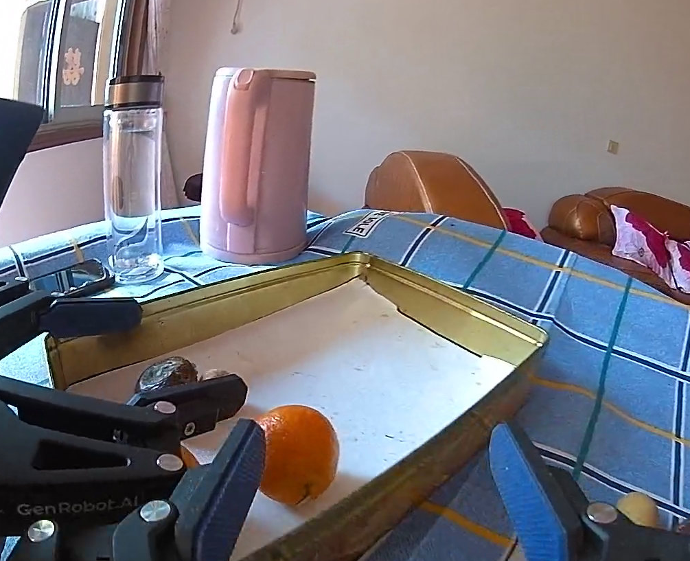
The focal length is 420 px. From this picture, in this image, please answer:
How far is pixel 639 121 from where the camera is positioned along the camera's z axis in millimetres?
2278

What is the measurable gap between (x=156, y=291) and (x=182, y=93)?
241.5 cm

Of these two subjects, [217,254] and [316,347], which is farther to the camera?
[217,254]

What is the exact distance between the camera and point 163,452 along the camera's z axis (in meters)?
0.10

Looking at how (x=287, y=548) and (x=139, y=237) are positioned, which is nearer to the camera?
(x=287, y=548)

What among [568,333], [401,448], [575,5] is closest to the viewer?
[401,448]

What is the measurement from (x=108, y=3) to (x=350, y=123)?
162.3cm

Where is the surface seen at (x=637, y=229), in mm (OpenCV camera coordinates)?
(1667, -331, 1995)

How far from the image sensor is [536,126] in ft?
7.75

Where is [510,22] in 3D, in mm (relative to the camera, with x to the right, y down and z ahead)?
(979, -1632, 2117)

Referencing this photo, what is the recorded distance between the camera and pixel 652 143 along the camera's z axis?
2.32m

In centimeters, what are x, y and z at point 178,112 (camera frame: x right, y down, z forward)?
(-105.2, -106.9, 236.7)

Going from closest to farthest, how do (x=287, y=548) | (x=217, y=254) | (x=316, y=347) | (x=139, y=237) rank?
1. (x=287, y=548)
2. (x=316, y=347)
3. (x=139, y=237)
4. (x=217, y=254)

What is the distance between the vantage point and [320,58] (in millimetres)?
2256

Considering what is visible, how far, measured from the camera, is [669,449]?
0.22m

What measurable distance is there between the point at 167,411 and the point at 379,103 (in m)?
2.50

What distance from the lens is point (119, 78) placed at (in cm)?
34.3

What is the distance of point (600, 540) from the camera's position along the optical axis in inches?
2.31

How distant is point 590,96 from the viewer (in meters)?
2.26

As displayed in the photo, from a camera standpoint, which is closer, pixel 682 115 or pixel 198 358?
pixel 198 358

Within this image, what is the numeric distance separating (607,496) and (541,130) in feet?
8.78

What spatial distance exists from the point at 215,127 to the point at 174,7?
8.042 feet

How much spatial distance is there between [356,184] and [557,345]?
2316 millimetres
